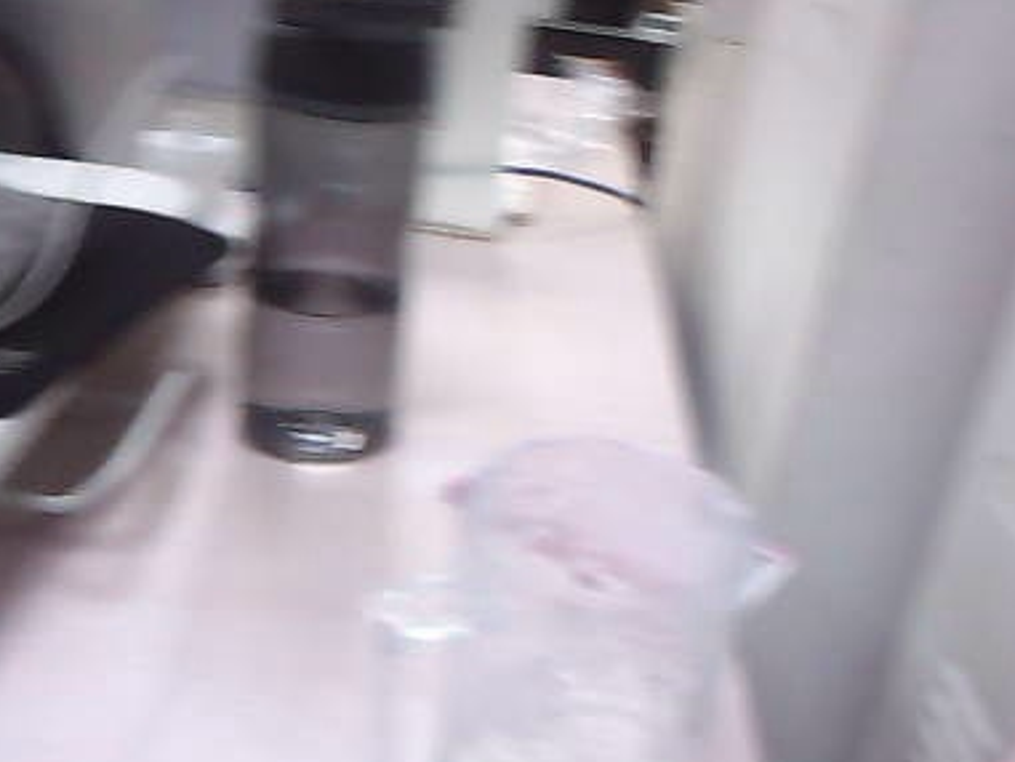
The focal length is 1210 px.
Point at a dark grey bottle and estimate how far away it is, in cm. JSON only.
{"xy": [344, 57], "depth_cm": 43.6}
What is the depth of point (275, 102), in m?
0.449
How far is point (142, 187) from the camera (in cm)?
61.8
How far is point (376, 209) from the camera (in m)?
0.471
